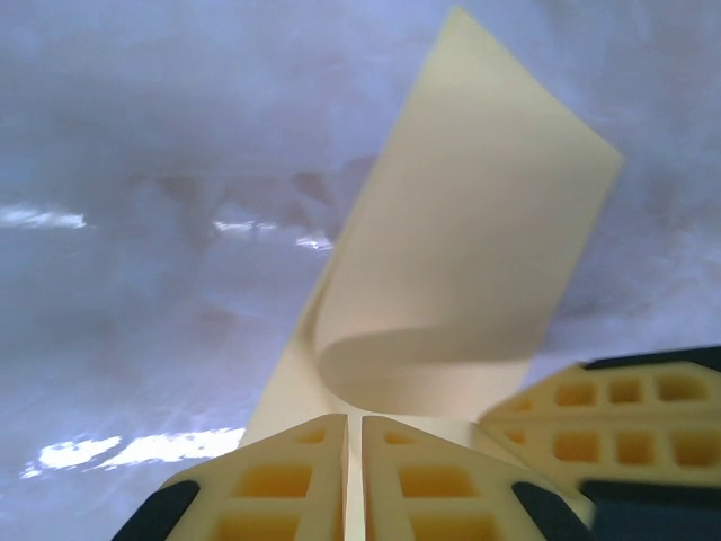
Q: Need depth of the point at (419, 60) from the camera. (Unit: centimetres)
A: It's roughly 14.1 centimetres from the lens.
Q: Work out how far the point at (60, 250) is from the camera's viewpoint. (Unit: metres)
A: The camera is 0.109 metres from the point at (60, 250).
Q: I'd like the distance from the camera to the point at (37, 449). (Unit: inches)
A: I'd estimate 4.5 inches.
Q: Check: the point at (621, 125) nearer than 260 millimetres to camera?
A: yes
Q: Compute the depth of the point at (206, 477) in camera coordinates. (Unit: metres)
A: About 0.065 metres.
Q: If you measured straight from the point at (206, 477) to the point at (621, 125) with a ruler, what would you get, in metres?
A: It's about 0.199 metres.
